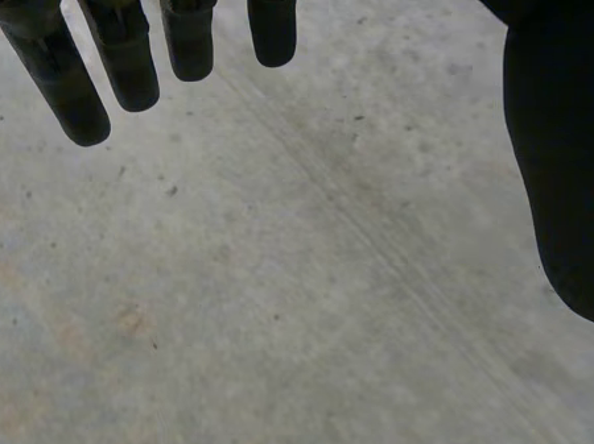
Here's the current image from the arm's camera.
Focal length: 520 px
> Report the depth value at point column 293, row 144. In centimetres, please. Leave out the unit.
57.2
> Give the 3D distance separating point column 226, row 427 and point column 130, row 218. In centimetres, please. Leave out the unit.
23.3
> closest to cam between point column 318, row 106 and point column 8, row 331?
point column 8, row 331
> Range to point column 223, row 127 in centimetres? Leave out the unit.
57.2
> How far into the scene is point column 130, row 218, counting from the camera in centimetres? Leave out the unit.
53.6
> Depth to point column 226, row 427, please. In centimetres, please. Leave out the unit.
48.7
